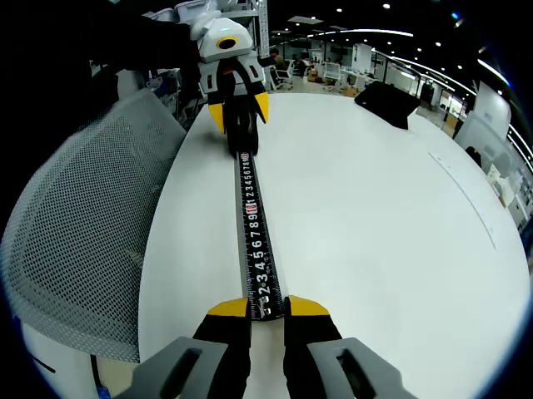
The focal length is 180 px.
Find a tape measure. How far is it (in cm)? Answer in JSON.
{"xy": [258, 263], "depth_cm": 13.6}
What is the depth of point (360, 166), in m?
0.22
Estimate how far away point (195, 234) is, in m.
0.16
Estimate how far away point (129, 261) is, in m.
0.15
